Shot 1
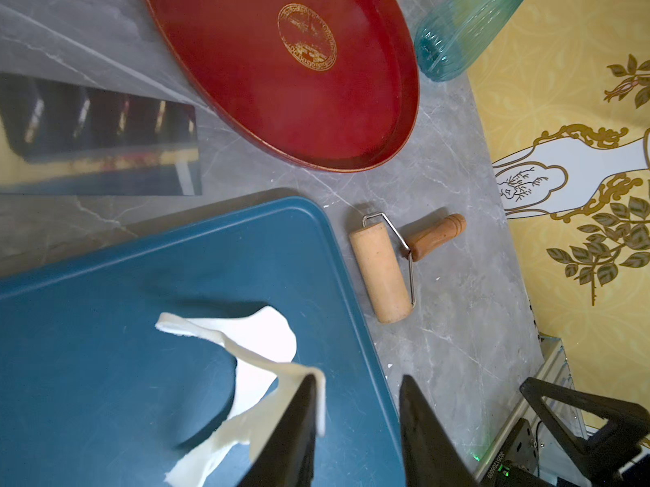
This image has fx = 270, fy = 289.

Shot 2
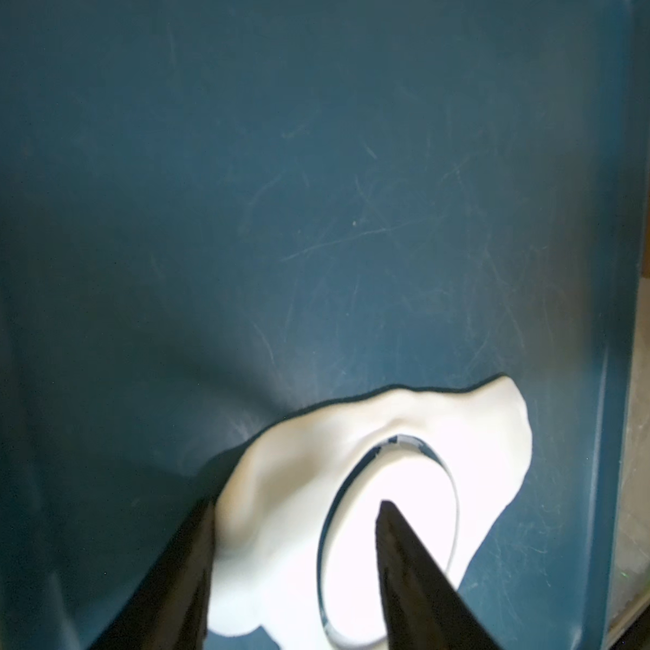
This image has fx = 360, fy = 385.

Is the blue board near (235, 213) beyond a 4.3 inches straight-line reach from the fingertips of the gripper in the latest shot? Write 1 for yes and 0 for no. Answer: 0
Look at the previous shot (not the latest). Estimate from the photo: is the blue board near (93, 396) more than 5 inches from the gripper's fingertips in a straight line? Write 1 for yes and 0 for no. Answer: 1
